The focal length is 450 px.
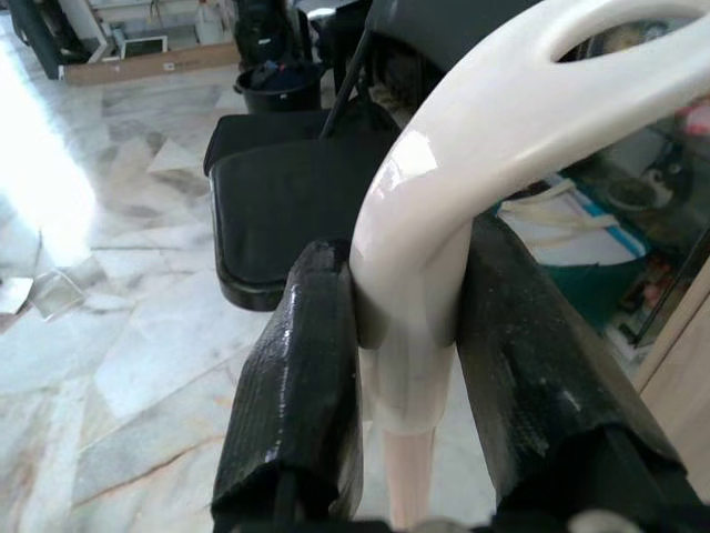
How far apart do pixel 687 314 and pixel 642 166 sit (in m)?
0.64

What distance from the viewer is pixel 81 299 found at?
1161 millimetres

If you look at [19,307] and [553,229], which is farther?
[19,307]

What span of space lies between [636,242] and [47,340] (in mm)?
1315

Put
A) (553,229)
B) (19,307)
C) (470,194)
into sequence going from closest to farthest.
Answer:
(470,194), (553,229), (19,307)

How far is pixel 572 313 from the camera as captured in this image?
65mm

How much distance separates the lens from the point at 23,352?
104.3 cm

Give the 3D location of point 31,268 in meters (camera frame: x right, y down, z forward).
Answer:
(-0.928, 0.021, 1.265)

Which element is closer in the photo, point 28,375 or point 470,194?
point 470,194

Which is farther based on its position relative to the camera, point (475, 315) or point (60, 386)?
point (60, 386)

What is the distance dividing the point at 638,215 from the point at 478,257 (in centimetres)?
102.3

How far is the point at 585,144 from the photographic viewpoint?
0.07m

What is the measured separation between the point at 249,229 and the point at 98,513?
0.58 metres

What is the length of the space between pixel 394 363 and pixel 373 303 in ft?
0.06

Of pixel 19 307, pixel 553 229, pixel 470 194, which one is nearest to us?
pixel 470 194

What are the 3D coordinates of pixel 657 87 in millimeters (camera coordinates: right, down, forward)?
(45, -26, 67)

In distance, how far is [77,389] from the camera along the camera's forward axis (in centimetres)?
96.1

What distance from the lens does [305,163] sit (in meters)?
0.81

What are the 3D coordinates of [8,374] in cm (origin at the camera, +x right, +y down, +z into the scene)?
(-78.3, 25.5, 99.7)

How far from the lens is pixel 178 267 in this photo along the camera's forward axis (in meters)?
1.23

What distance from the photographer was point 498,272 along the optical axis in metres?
0.07

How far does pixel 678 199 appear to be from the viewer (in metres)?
0.94

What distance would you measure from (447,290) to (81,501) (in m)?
0.97
